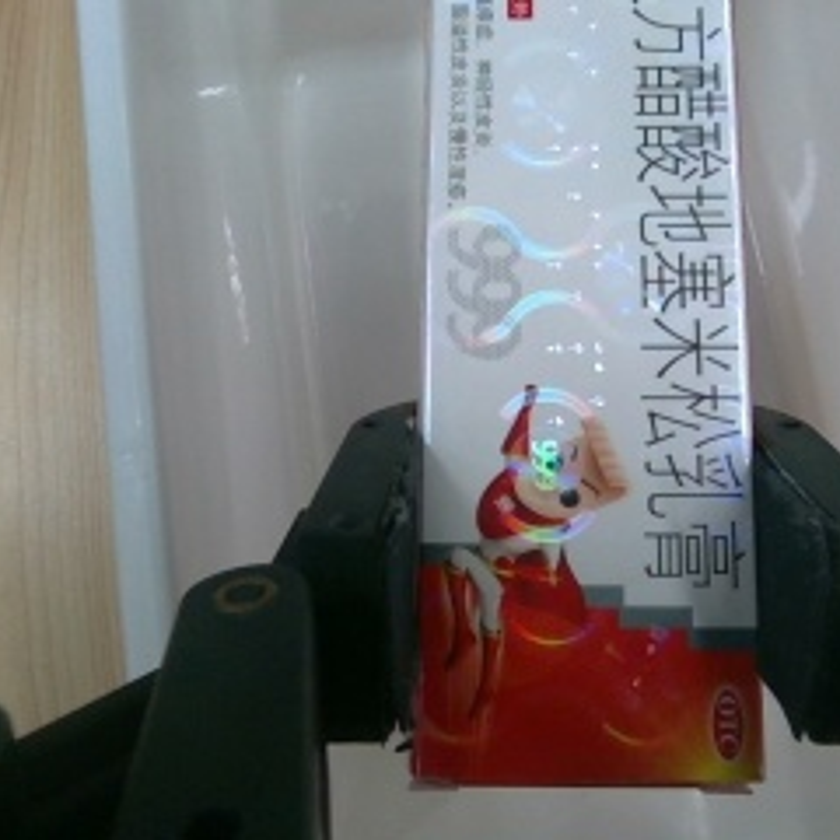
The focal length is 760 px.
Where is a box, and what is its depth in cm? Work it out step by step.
Pixel: (586, 572)
Endpoints: (425, 392), (747, 392)
Size in pixels = 747 - 425 = 322 px
True size ≈ 4.0 cm
Distance from the camera = focal length * true size / size in pixels = 760 * 4.0 / 322 = 9.4 cm
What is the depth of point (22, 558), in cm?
22.2
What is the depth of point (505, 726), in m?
0.09
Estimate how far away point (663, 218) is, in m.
0.10
